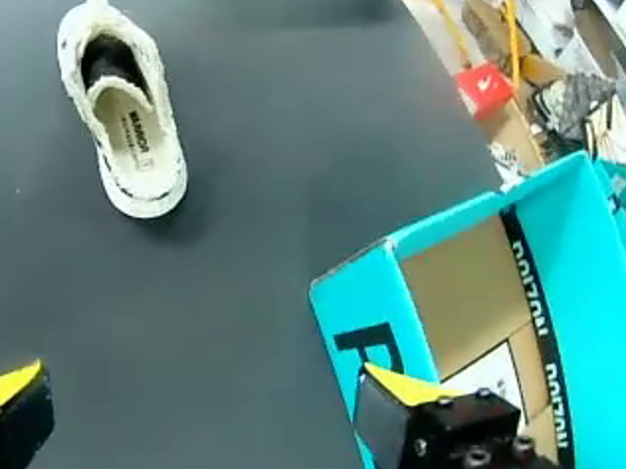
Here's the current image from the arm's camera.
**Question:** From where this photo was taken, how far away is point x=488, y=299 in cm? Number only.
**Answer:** 45.1

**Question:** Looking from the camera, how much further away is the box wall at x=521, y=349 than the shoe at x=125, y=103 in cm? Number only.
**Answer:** 9.3

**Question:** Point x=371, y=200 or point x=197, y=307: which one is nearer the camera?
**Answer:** point x=197, y=307

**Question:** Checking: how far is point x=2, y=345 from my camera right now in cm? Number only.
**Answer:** 28.2

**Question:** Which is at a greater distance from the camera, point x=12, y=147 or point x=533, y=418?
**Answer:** point x=533, y=418

